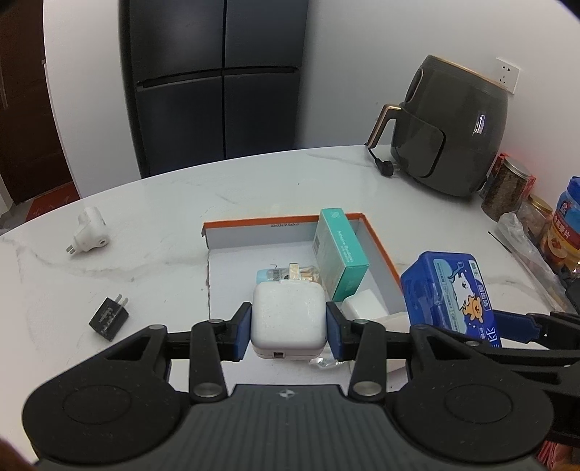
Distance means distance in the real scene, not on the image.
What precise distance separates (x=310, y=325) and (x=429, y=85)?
22.44 inches

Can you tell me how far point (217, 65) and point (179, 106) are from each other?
0.258 m

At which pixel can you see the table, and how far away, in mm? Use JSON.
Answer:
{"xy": [152, 217], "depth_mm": 421}

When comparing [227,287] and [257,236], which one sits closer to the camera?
[227,287]

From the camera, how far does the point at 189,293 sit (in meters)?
0.327

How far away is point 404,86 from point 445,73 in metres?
0.437

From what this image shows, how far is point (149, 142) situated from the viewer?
3.596 ft

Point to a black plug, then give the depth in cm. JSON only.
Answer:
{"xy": [109, 318], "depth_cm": 26.3}

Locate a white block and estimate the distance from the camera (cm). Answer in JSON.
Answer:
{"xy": [364, 306], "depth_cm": 30.2}

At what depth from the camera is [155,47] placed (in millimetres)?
798

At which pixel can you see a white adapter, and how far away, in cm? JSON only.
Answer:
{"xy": [90, 230], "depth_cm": 32.9}

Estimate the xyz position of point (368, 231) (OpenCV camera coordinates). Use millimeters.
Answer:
(113, -25, 375)

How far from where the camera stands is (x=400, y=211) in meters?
0.491

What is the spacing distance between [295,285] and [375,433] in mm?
104

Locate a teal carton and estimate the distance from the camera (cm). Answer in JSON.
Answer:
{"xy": [340, 253], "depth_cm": 29.6}

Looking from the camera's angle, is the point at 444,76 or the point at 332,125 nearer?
the point at 444,76

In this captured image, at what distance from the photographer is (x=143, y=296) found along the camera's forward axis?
0.314 meters

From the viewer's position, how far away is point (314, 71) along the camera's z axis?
45.64 inches

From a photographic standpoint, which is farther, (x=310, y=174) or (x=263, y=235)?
(x=310, y=174)

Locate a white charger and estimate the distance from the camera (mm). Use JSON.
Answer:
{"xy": [288, 319], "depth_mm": 133}

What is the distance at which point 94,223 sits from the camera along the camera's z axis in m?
0.333

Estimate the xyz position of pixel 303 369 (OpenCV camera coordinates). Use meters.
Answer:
(0.015, 0.130, 0.271)

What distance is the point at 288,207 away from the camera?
464 millimetres
